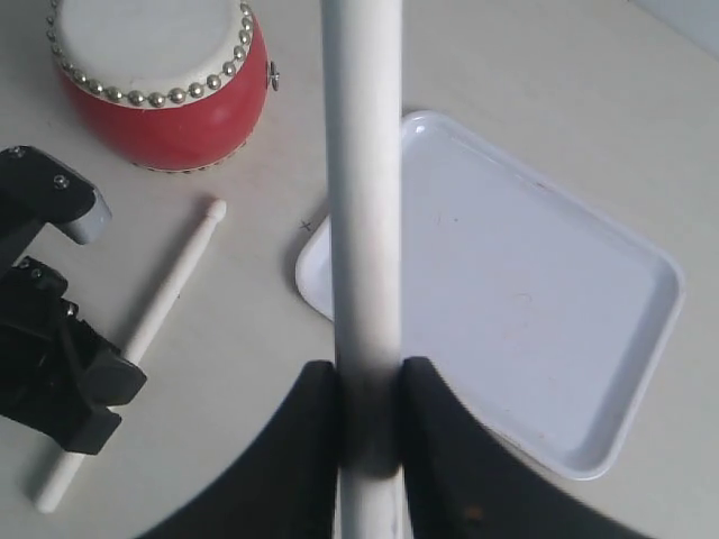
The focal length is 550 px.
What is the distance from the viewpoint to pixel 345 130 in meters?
0.096

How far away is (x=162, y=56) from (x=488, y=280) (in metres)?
0.276

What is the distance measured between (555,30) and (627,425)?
0.352 meters

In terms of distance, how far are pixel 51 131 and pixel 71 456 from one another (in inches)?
9.31

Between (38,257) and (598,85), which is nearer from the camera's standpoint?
(38,257)

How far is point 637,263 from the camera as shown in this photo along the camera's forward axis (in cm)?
44.7

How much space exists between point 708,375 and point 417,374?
0.420m

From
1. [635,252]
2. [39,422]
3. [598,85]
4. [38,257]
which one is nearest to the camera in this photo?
[39,422]

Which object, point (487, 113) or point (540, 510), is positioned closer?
point (540, 510)

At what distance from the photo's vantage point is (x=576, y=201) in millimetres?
461

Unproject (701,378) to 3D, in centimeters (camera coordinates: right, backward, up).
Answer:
(26.3, -42.8, -10.1)

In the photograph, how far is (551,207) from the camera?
456mm

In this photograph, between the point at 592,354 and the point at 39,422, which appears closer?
the point at 39,422

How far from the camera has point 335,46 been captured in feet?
0.302

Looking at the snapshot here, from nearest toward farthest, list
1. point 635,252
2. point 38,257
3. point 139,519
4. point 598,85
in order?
point 139,519 < point 38,257 < point 635,252 < point 598,85

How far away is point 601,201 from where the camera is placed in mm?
468

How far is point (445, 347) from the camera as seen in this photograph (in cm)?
40.9

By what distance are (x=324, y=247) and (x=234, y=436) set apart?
0.478ft

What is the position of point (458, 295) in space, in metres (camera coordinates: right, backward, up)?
(0.077, -0.422, -0.037)

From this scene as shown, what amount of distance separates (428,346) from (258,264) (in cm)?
14.0

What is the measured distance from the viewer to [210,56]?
0.340 metres

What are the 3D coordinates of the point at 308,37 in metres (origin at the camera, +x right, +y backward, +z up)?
(-0.043, -0.484, 0.182)

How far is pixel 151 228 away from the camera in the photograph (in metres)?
0.411
